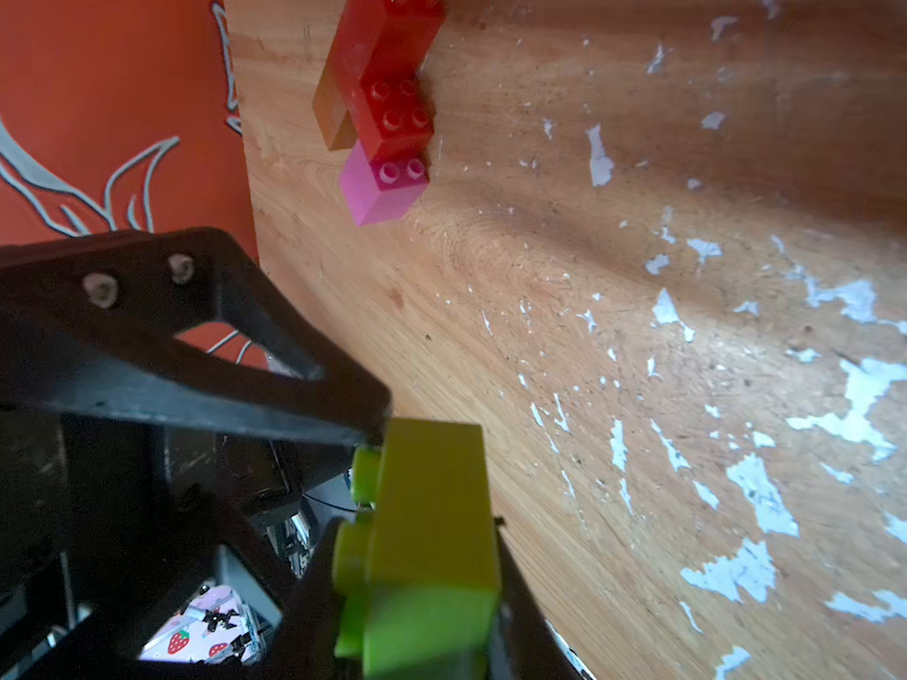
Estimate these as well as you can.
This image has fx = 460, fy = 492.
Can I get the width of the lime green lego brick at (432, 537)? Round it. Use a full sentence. The true width of the lime green lego brick at (432, 537) is 0.02 metres.
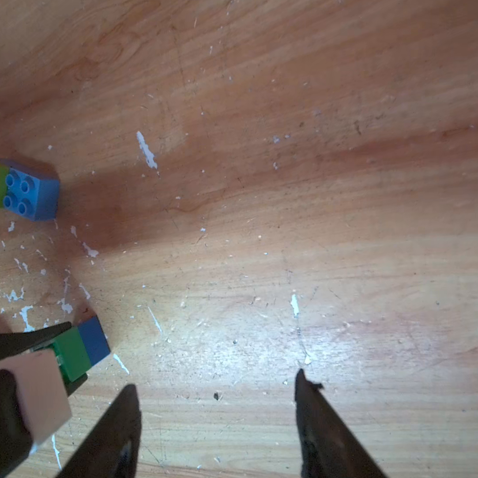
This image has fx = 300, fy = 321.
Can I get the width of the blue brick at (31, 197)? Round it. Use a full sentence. The true width of the blue brick at (31, 197) is 0.03 metres.
